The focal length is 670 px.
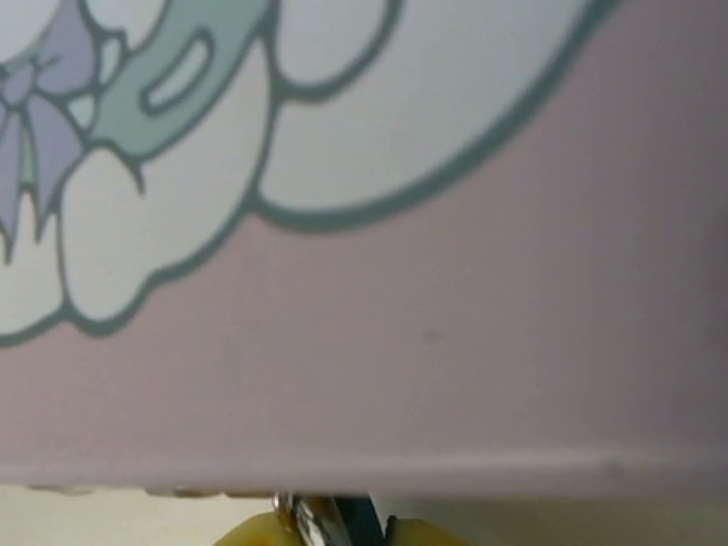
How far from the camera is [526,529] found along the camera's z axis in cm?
9.5

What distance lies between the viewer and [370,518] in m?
0.085

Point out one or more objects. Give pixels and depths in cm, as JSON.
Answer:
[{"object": "padlock", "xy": [353, 516], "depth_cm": 8.3}]

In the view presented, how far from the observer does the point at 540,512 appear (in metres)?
0.094

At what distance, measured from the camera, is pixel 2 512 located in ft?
0.619

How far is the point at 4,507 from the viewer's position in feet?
0.620

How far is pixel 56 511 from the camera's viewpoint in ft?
0.561

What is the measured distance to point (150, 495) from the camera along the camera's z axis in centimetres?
14.8
